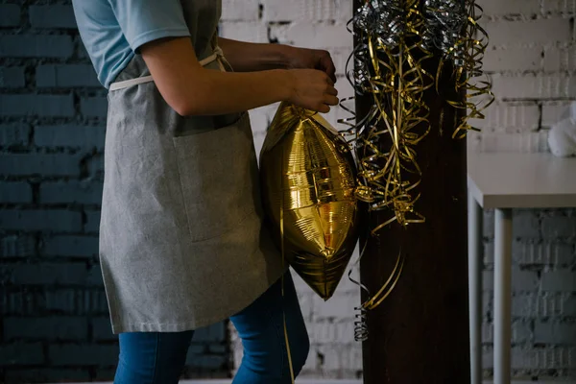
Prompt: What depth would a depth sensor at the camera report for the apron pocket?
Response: From where the picture was taken, the apron pocket is about 7.7 ft away.

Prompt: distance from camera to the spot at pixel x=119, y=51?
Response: The estimated depth of the spot at pixel x=119, y=51 from the camera is 7.6 ft.

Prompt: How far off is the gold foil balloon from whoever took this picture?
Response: The photo places the gold foil balloon at a depth of 7.6 ft.

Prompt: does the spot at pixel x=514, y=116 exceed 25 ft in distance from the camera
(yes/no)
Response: no

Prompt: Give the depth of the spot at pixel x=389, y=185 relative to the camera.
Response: The distance between the lens and the spot at pixel x=389, y=185 is 7.3 ft.

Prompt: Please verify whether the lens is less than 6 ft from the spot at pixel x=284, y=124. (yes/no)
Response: no

